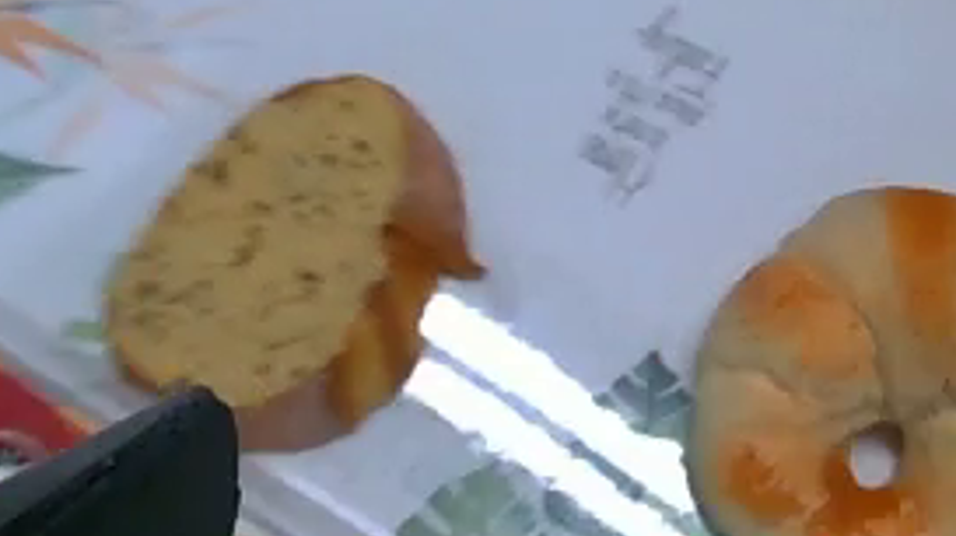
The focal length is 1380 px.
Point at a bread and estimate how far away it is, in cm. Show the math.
Pixel: (278, 285)
Edge pixels: (184, 181), (417, 337)
Size in the image = sqrt((417 - 184)**2 + (337 - 181)**2) = 280 px
True size ~ 7.3 cm
Depth = focal length * true size / size in the image = 1380 * 7.3 / 280 = 36.0 cm
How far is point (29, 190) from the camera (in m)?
0.379
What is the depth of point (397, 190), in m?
0.360
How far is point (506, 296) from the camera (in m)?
0.378
